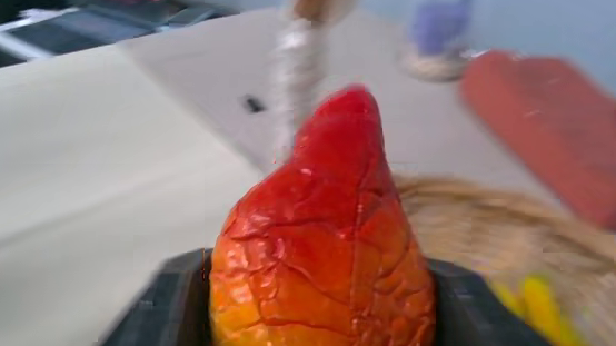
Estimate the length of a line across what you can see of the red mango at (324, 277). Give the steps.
Real size ≈ 3.9 cm
Edges: (210, 314), (417, 248)
Apparent size = sqrt((417 - 210)^2 + (314 - 248)^2) = 217 px
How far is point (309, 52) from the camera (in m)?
0.147
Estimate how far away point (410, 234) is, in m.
0.081
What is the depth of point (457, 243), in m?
0.228
